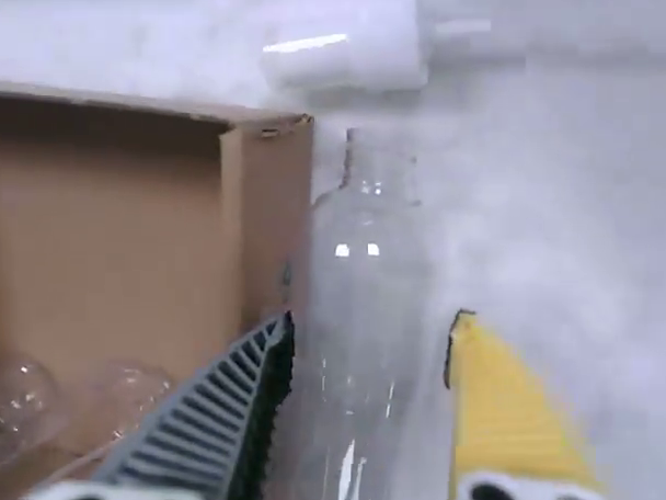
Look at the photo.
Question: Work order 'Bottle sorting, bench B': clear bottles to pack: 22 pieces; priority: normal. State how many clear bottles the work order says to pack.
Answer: 22 pieces

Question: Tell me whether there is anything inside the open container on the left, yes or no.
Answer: Yes, there are clear, rounded objects inside it.

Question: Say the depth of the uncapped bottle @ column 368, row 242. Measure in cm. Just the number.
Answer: 16.7

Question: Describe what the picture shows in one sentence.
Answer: A clear bottle lies on a pale surface between two gripper fingers, one dark grey and one yellow, beside an open cardboard box holding clear objects, with a white cylindrical object at the top.

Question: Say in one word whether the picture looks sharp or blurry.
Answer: Blurry

